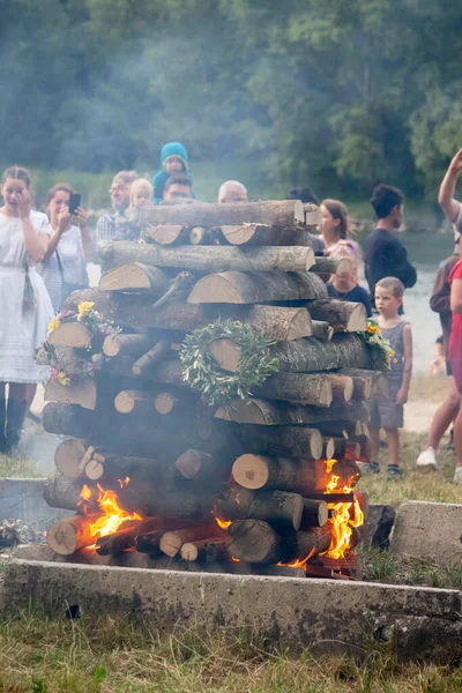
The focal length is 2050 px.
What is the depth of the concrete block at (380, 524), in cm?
1139.1
